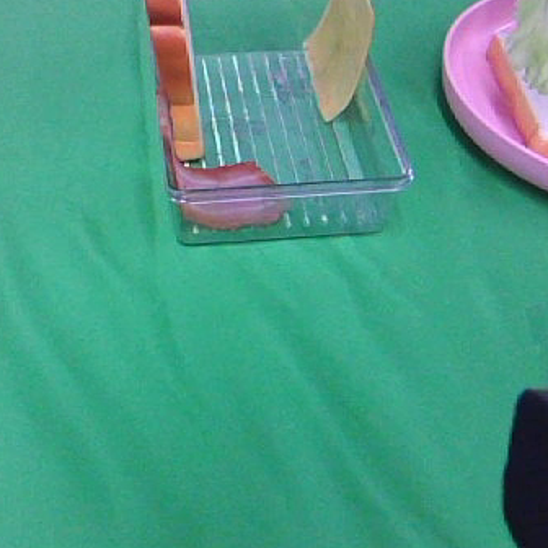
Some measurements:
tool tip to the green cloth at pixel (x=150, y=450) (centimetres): 27
